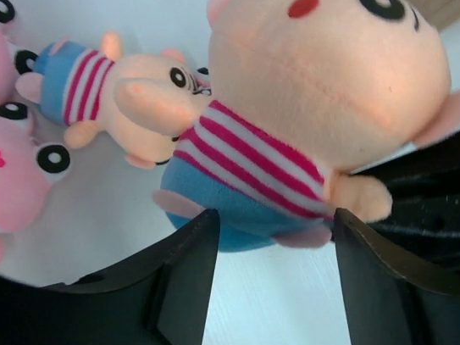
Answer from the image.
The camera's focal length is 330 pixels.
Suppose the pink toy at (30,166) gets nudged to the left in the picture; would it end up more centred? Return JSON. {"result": "no"}
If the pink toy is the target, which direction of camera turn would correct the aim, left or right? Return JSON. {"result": "left"}
